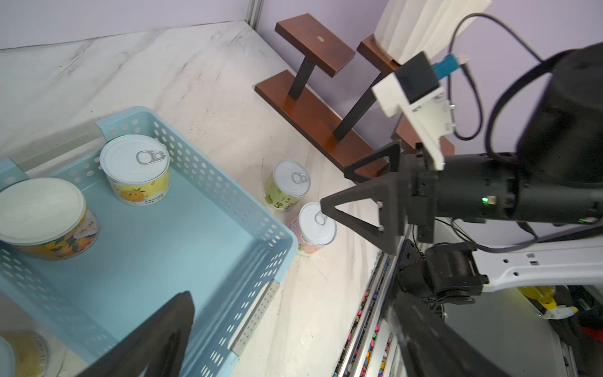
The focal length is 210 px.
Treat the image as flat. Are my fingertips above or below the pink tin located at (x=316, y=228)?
below

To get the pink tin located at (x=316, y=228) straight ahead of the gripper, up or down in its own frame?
down

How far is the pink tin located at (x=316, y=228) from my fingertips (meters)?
roughly 0.267m

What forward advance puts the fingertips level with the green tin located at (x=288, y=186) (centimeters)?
roughly 27.3cm

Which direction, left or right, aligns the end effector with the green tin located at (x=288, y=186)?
left

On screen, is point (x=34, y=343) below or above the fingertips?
below

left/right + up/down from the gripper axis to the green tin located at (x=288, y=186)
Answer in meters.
0.014m left, 0.082m down

